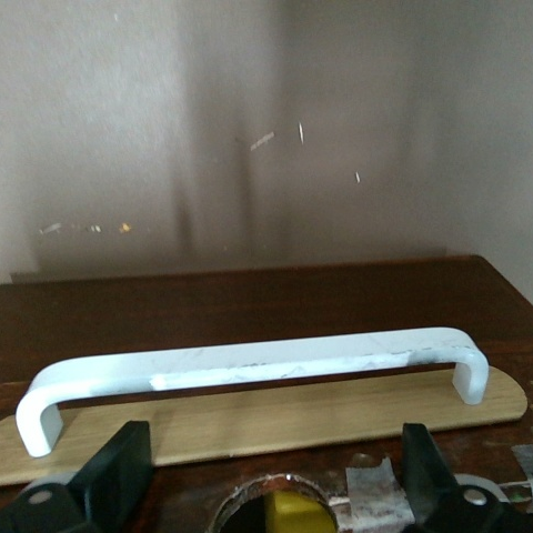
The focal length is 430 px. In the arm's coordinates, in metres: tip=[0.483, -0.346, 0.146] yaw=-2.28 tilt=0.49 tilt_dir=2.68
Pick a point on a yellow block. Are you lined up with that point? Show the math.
Yellow block: at (291, 511)
Spot straight below the gripper: (276, 434)
Offset right in the image ≈ 0.002 m
Offset up in the image ≈ -0.006 m
Image right, in the arm's axes = (cos(yaw), sin(yaw)) = (cos(-2.28), sin(-2.28)) = (-0.651, -0.759)
Image up, in the arm's axes = (-sin(yaw), cos(yaw)) = (0.759, -0.651)
Move = offset right × image right + offset up × image up = 0.002 × (-0.651, -0.759) + (-0.006) × (0.759, -0.651) = (-0.006, 0.002) m
Target = tip + move = (0.483, -0.346) + (-0.006, 0.002) = (0.477, -0.344) m
Distance to move = √((-0.006)² + 0.002²) = 0.006 m
Lined up (within 0.02 m)? 0.006 < 0.02, so yes
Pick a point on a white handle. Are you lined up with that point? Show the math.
White handle: at (93, 376)
Spot straight below the gripper: (276, 434)
Offset right in the image ≈ -0.060 m
Offset up in the image ≈ 0.034 m
Image right, in the arm's axes = (cos(yaw), sin(yaw)) = (cos(-2.28), sin(-2.28)) = (-0.651, -0.759)
Image up, in the arm's axes = (-sin(yaw), cos(yaw)) = (0.759, -0.651)
Move = offset right × image right + offset up × image up = -0.060 × (-0.651, -0.759) + 0.034 × (0.759, -0.651) = (0.065, 0.023) m
Target = tip + move = (0.483, -0.346) + (0.065, 0.023) = (0.548, -0.323) m
Distance to move = √(0.065² + 0.023²) = 0.069 m
Lined up (within 0.02 m)? 0.069 ≥ 0.02, so no
